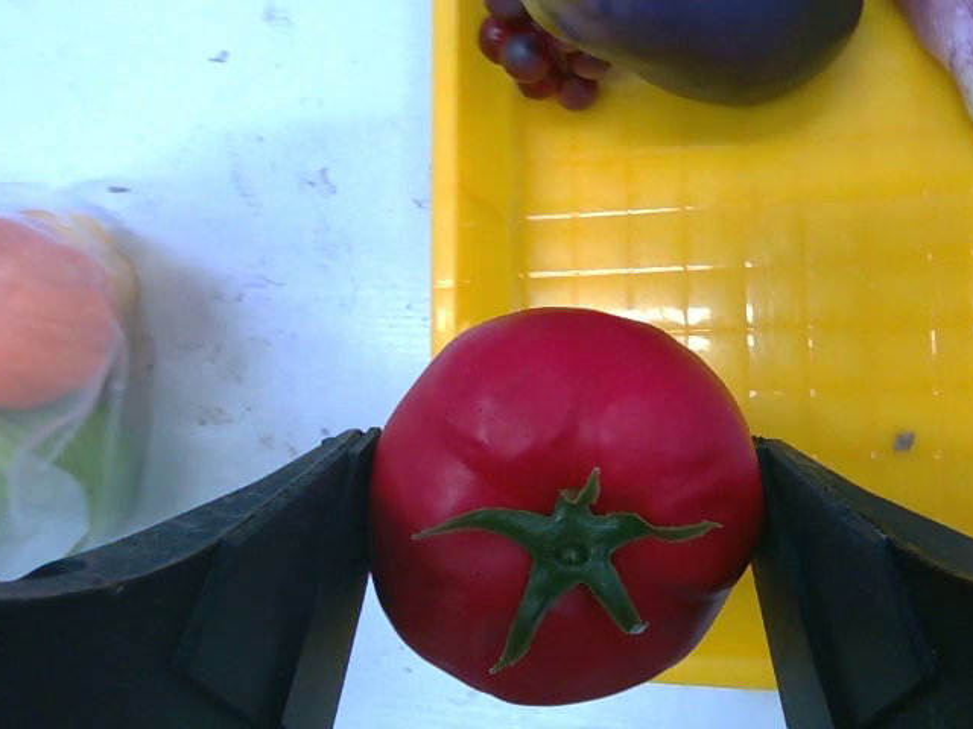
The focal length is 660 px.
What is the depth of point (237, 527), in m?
0.09
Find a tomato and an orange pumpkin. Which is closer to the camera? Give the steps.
Tomato: pixel (567, 486), depth: about 10.6 cm
Orange pumpkin: pixel (26, 302), depth: about 25.2 cm
Compare the depths: 10.6 < 25.2
Answer: tomato
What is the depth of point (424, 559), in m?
0.11
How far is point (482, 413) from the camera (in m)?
0.11
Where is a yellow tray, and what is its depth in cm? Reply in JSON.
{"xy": [903, 287], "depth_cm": 27.9}
